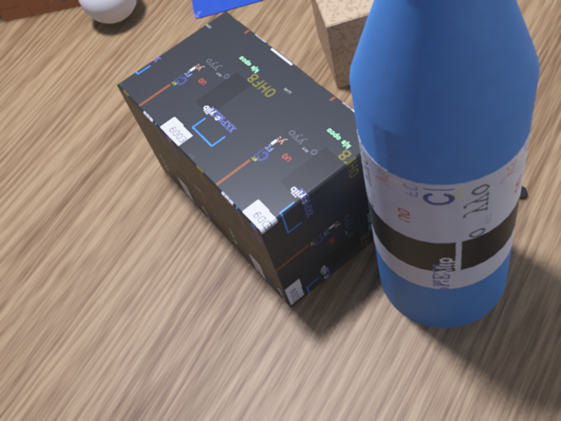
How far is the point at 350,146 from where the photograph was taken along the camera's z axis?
0.984ft

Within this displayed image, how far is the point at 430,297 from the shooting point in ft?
0.985

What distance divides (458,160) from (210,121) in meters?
0.140

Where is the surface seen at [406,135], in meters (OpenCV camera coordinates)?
(0.039, -0.023, 0.214)

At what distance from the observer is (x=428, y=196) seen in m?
0.236

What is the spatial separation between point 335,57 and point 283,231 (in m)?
0.142

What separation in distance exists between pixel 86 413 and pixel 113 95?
0.209 metres

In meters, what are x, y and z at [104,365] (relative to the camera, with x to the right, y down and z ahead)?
(-0.087, 0.077, 0.346)

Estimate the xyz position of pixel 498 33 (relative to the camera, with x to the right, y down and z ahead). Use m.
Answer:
(0.061, -0.049, 0.195)

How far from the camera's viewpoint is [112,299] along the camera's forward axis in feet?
1.203

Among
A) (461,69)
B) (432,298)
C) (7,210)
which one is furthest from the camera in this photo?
(7,210)

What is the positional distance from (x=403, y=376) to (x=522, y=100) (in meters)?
0.151

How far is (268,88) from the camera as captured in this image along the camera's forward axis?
32.8 centimetres

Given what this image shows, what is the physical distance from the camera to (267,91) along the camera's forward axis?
0.327 m

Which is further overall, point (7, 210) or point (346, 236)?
point (7, 210)

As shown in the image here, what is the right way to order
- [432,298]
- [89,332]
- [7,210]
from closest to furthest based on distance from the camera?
1. [432,298]
2. [89,332]
3. [7,210]

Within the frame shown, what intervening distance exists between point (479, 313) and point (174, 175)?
0.176m

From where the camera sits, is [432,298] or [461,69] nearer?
[461,69]

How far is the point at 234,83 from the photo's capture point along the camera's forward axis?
33.4 cm

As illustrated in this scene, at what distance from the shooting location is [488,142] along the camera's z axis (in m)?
0.214

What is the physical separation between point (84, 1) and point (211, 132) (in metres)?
0.206

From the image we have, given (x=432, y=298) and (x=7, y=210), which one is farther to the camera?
(x=7, y=210)

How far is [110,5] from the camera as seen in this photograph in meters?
0.466
